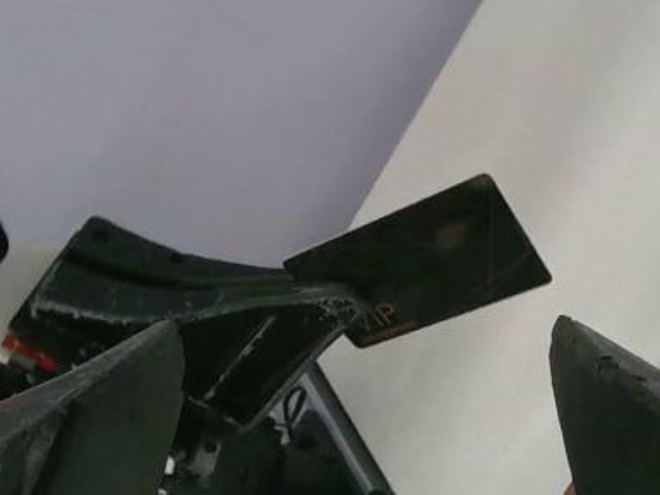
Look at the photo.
Tell me how far into the scene pixel <367, 446> sits, measured from the camera. In centimeters, please. Answer in a sentence.
Answer:
The depth is 60.8 cm.
Tell me how far into the scene pixel <33, 175> sits, measured from the camera. In centimeters, please. Answer in a sentence.
Answer:
The depth is 76.3 cm.
Tell me how far into the scene pixel <122, 143> sits, measured from the camera. In centimeters, please. Answer in a sentence.
Answer:
The depth is 77.8 cm.
